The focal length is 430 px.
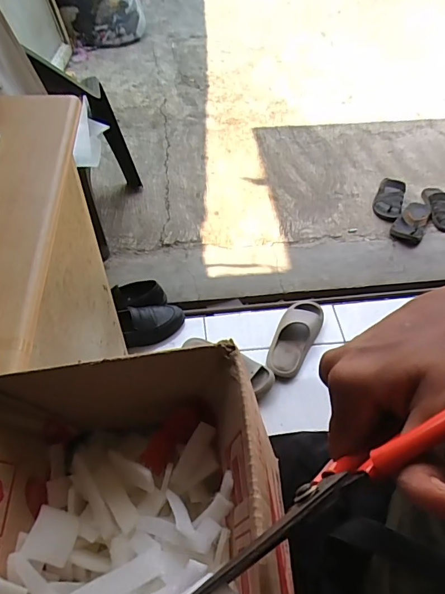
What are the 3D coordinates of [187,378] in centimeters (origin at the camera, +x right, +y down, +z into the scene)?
(-2.2, 5.1, 26.5)

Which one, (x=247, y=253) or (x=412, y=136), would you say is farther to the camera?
(x=412, y=136)

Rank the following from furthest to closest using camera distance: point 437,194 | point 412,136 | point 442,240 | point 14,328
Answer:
point 412,136 > point 437,194 > point 442,240 > point 14,328

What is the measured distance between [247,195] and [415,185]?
0.68 m

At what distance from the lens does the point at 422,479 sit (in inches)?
6.20

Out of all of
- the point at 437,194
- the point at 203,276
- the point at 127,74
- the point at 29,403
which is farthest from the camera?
the point at 127,74

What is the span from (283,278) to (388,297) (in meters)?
0.33

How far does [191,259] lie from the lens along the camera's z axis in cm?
138.5

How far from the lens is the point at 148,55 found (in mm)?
2339

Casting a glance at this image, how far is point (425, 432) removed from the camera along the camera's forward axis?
0.554 feet

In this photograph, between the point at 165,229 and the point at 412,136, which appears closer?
the point at 165,229

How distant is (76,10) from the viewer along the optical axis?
2216mm

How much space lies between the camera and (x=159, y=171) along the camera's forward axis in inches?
67.06

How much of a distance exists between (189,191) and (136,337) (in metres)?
0.73

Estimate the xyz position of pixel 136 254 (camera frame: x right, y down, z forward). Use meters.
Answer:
(-0.284, -0.141, 1.408)

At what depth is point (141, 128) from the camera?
1896 mm

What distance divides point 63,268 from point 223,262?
875 millimetres

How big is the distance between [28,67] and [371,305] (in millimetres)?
1049

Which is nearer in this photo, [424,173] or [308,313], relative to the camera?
[308,313]

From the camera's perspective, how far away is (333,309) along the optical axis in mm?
1276

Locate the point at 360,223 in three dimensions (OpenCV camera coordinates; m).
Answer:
(0.507, -0.270, 1.568)

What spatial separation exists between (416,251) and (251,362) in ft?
2.46

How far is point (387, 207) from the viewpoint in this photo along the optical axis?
5.253ft
